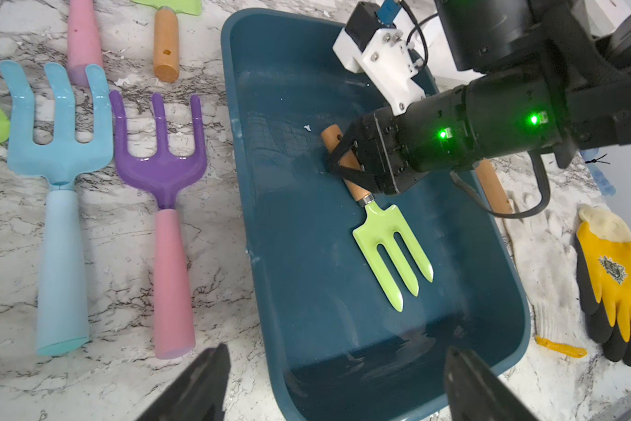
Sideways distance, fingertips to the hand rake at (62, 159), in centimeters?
Left: 21.6 cm
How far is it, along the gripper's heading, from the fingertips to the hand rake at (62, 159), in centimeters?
About 16.2 cm
